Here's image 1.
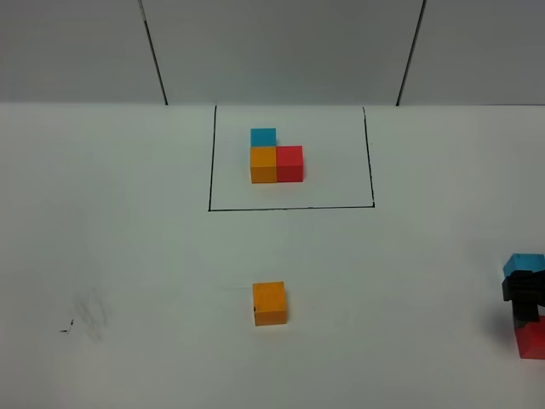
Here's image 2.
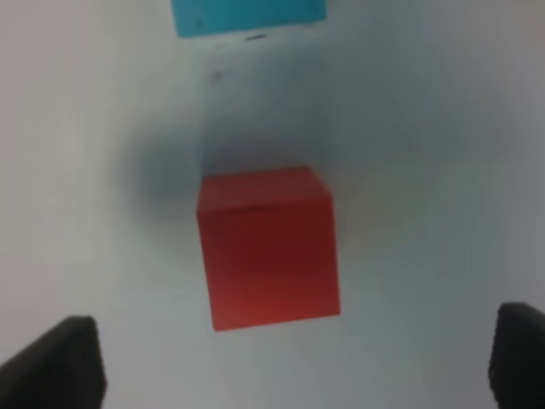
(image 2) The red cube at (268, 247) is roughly 0.040 meters across.
